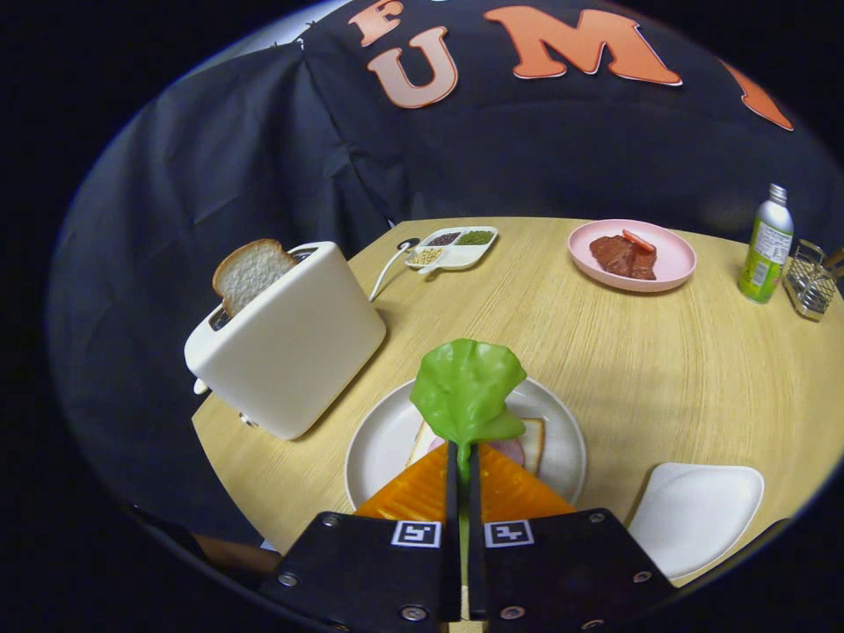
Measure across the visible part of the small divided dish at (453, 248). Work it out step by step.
Actual size ≈ 17.2 cm
Opposite edges: (405, 258), (495, 240)
Size in the image = √((495 − 405)² + (258 − 240)²) = 92 px
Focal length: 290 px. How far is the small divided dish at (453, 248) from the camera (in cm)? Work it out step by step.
Depth = focal length × actual size ÷ size in the image = 290 × 17.2 ÷ 92 = 54.2 cm
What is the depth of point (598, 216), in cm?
57.9
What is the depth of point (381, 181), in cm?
86.1
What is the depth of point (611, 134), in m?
0.398
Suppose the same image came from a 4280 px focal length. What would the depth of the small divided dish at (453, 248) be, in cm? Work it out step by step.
Depth = focal length × actual size ÷ size in the image = 4280 × 17.2 ÷ 92 = 800.2 cm
